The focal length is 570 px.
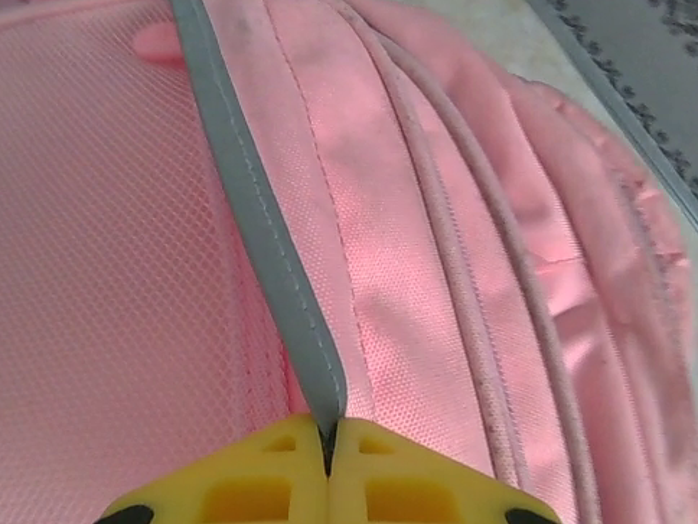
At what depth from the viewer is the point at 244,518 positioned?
2.91 inches

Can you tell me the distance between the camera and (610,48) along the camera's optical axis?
1.948 ft

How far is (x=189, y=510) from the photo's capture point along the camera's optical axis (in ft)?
0.211

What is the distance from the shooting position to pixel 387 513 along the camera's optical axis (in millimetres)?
75

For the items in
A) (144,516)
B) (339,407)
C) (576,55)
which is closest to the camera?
(144,516)

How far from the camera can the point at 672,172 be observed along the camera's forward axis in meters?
0.590

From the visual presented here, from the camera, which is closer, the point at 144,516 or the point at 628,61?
the point at 144,516

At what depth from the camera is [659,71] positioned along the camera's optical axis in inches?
22.45

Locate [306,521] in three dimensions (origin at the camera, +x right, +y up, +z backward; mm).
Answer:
(-5, -28, -63)

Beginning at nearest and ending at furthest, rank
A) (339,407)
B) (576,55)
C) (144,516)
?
1. (144,516)
2. (339,407)
3. (576,55)

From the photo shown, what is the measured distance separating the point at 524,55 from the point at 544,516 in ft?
1.722

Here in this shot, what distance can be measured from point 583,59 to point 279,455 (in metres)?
0.616

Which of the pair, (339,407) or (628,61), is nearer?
(339,407)

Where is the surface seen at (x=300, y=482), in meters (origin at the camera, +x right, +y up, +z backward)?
(-0.006, -0.027, -0.071)

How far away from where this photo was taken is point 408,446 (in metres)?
0.081

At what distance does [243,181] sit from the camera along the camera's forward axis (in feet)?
0.355

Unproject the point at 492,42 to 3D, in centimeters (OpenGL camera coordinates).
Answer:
(13.0, 19.9, -51.2)

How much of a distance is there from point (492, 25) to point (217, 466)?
529 mm

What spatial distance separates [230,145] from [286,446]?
59mm

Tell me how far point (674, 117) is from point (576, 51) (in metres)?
0.120

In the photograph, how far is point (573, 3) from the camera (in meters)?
0.596
